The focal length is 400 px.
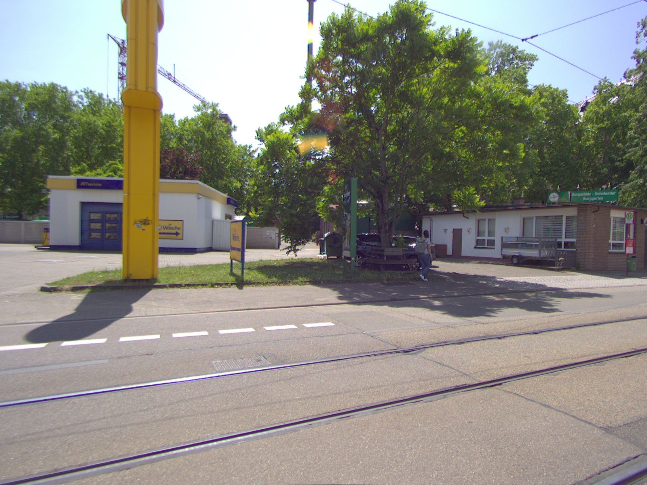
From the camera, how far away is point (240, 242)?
38.7 ft

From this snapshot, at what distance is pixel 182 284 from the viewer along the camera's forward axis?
10729 mm

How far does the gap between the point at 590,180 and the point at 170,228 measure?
53.6 metres

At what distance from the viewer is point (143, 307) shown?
318 inches

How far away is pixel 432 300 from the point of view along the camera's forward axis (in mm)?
9560

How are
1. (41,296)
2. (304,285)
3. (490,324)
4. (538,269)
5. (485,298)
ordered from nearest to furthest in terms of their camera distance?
1. (490,324)
2. (41,296)
3. (485,298)
4. (304,285)
5. (538,269)

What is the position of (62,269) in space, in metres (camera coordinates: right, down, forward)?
(-8.51, 0.86, 13.29)

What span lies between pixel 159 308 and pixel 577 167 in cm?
5461

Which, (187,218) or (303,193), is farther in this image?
(187,218)

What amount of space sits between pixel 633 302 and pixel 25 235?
4553 centimetres

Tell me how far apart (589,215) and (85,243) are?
97.8ft

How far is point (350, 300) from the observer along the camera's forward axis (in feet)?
31.3

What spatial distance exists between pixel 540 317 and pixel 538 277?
9.22m

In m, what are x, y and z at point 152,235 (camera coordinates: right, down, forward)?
(-4.64, -0.19, 10.98)

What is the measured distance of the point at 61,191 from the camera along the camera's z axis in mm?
25809

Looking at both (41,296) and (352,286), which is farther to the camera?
(352,286)

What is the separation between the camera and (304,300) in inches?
361

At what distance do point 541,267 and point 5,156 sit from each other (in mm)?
64207

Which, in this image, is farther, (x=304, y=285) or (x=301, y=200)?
(x=301, y=200)

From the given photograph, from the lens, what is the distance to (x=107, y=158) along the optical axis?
39312 millimetres

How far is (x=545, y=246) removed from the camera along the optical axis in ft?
68.9

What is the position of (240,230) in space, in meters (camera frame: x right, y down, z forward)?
(-2.42, -0.34, 11.80)

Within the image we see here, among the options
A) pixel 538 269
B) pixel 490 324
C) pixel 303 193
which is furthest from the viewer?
pixel 538 269
